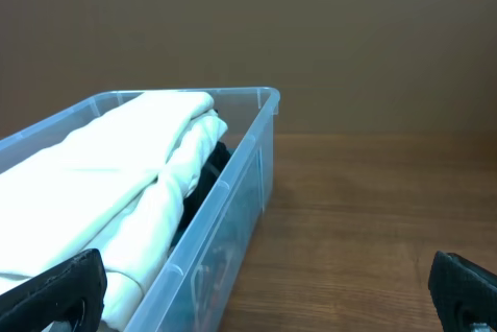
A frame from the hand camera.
**Question:** Estimate how far the white garment at <63, 206> sits to the left or right of the gripper tips. [metres]
**Answer:** My estimate is 0.148 meters left.

**Question:** What is the projected distance from the fingertips to the container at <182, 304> along the approach direction, in metres?
**Answer:** Approx. 0.054 meters.

**Question:** how far to strafe and how far to raise or lower to aim at the container
[metres]
**Answer:** Jog 0.050 meters left and 0.081 meters down.

**Question:** Along the tool's pointing axis, how far past the tip is the white garment at <63, 206>, in metres?
**Answer:** Around 0.120 meters forward.

